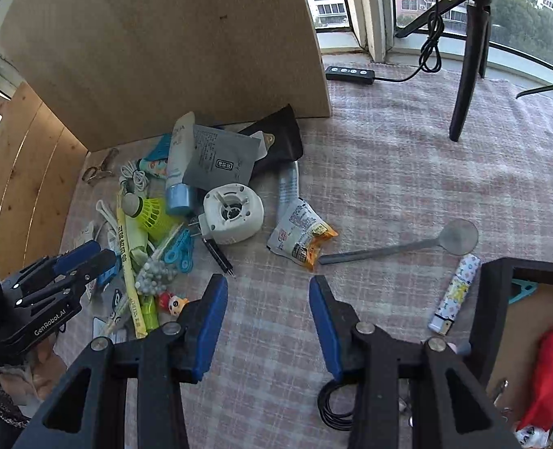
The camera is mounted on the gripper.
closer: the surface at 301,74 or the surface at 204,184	The surface at 301,74
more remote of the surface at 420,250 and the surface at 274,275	The surface at 274,275
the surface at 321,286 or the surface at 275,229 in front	The surface at 321,286
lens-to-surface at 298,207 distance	25.2 cm
